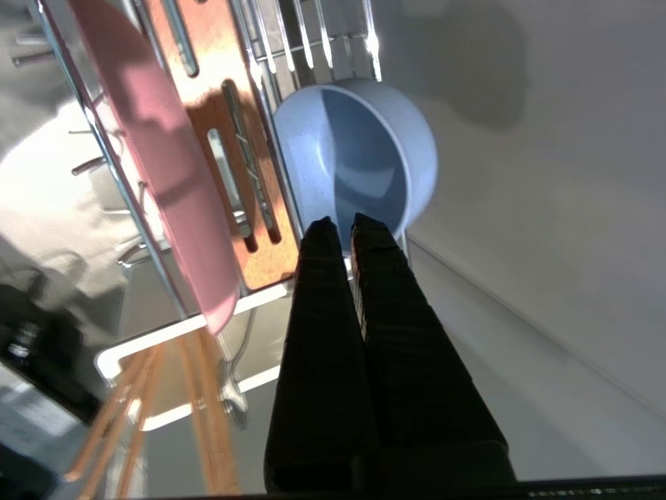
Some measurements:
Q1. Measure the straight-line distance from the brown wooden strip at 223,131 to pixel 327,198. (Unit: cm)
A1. ~10.0 cm

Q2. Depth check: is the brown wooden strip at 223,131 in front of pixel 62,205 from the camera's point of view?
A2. yes

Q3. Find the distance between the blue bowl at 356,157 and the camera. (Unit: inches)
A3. 13.4 in, roughly.

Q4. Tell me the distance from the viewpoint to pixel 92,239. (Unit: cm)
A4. Around 75.8 cm.

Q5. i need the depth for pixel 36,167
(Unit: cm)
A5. 68.3 cm or so.

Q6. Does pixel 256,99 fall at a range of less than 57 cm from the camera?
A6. yes

